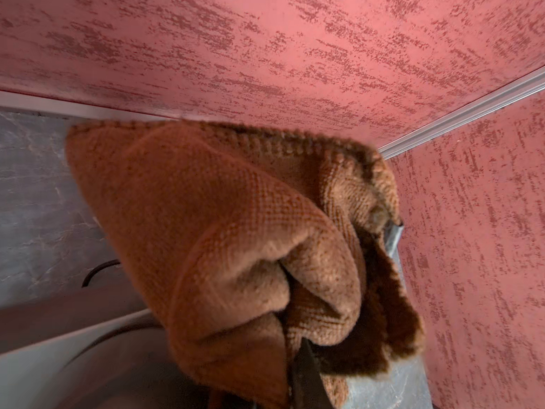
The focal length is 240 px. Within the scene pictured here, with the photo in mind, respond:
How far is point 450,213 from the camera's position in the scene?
642mm

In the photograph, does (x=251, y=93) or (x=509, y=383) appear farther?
(x=509, y=383)

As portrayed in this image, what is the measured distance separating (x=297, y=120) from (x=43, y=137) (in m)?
0.426

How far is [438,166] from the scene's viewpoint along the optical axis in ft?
2.176

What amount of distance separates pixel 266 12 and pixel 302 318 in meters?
0.308

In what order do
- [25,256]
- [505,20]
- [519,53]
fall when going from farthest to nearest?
[519,53] > [505,20] > [25,256]

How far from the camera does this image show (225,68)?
341 millimetres

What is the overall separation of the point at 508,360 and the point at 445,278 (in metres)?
0.195

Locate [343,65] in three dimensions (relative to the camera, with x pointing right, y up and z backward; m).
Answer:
(0.112, 0.205, -0.369)

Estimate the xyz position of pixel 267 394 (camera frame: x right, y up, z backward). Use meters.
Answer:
(-0.001, -0.046, -0.061)

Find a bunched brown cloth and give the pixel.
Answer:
(231,229)

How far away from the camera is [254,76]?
0.364 m

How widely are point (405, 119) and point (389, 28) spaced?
34.3 cm

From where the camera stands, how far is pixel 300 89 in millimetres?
413

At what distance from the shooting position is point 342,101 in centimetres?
47.0

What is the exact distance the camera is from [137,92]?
0.366 metres

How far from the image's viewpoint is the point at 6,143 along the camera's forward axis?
0.307 meters

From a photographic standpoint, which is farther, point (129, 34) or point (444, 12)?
point (444, 12)
